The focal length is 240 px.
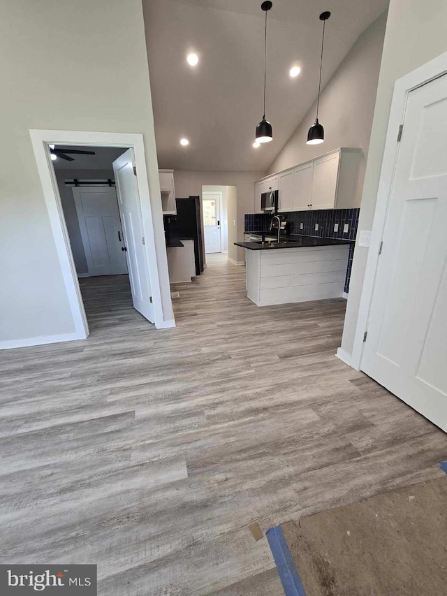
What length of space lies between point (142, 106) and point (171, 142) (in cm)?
300

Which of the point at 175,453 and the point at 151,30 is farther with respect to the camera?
the point at 151,30

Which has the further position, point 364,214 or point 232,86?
point 232,86

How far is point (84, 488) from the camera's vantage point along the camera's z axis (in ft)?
4.18

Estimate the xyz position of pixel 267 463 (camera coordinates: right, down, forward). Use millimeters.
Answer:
(254, 947, 1365)

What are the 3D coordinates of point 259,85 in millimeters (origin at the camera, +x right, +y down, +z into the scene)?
(606, -3575, 4020)

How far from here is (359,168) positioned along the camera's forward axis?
3523 millimetres

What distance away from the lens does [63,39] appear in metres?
2.12

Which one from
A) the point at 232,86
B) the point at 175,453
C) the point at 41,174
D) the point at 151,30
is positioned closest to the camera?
the point at 175,453

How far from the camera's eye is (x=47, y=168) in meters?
2.35

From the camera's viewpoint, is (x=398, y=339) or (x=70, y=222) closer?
(x=398, y=339)

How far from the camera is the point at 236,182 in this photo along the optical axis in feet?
20.7

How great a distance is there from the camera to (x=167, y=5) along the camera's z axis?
2.88 meters

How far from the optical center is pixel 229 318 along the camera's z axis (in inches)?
132

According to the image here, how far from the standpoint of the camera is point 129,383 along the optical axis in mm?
2074

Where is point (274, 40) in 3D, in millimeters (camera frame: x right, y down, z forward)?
(728, -3644, 3385)

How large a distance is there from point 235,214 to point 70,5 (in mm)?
4892

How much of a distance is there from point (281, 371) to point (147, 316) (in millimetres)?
2010

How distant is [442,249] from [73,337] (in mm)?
3530

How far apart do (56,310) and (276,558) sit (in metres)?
2.95

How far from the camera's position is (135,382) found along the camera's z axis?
2.09 m

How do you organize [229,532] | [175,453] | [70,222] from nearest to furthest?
[229,532], [175,453], [70,222]

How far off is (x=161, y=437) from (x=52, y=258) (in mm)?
2234
